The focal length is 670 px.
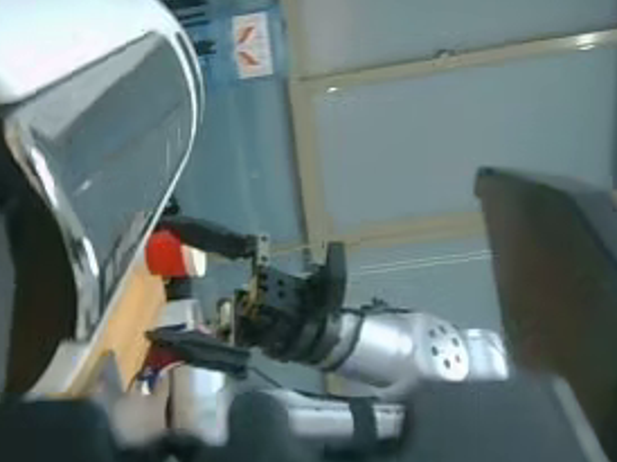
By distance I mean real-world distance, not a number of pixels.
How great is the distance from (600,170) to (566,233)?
2.302 metres

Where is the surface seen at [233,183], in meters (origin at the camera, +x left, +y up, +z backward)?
(0.250, 0.156, -2.198)

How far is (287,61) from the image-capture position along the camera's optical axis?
6.833 feet

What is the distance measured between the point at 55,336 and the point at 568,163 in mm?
2267

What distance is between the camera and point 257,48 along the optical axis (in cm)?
206.1

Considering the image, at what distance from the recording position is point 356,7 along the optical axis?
6.720 feet

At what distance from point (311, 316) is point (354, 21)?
1679mm

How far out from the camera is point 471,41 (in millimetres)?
2094

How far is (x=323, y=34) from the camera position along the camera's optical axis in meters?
2.066

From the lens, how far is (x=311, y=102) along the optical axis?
6.968 ft

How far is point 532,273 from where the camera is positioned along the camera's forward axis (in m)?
0.112

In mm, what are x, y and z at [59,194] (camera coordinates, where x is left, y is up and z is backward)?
(47, 7, -122)

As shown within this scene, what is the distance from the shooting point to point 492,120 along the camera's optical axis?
2166 mm

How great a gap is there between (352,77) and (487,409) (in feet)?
6.914

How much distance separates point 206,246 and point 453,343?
8.92 inches

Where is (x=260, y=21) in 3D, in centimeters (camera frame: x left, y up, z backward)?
(14.9, 63.2, -203.8)

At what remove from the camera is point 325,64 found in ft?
6.858
